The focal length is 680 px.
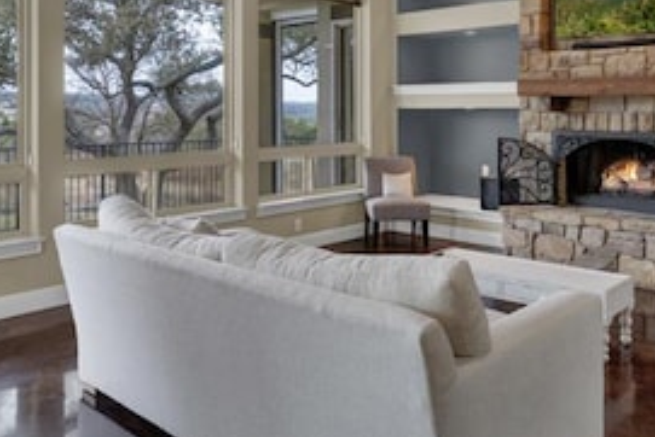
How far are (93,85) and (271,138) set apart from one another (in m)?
1.65

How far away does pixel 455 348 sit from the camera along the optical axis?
198cm

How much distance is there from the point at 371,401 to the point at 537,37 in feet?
14.1

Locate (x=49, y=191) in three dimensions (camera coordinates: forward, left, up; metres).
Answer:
(4.82, 1.80, 0.22)

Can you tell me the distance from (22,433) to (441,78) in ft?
17.3

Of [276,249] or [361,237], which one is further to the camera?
[361,237]

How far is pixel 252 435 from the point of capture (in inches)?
98.7

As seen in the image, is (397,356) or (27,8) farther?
(27,8)

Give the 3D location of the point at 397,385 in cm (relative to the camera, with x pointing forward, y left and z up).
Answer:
(189, -20, -42)

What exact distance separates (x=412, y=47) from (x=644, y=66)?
8.86 feet

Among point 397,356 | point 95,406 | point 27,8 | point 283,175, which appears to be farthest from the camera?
point 283,175

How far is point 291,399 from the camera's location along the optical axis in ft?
7.47

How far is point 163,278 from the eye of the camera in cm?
266

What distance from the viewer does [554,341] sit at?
2.24 meters

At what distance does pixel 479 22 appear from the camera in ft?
19.9

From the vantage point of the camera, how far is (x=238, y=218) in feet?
19.2

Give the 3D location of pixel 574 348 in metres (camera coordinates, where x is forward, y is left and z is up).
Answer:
(2.35, -0.85, -0.43)

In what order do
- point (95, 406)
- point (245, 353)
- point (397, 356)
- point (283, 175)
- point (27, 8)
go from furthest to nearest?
point (283, 175) → point (27, 8) → point (95, 406) → point (245, 353) → point (397, 356)

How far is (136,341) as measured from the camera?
2982mm

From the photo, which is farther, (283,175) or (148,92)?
(283,175)

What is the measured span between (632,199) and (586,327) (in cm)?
316

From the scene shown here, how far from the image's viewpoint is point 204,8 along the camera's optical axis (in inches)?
218

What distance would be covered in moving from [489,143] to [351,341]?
5.27m
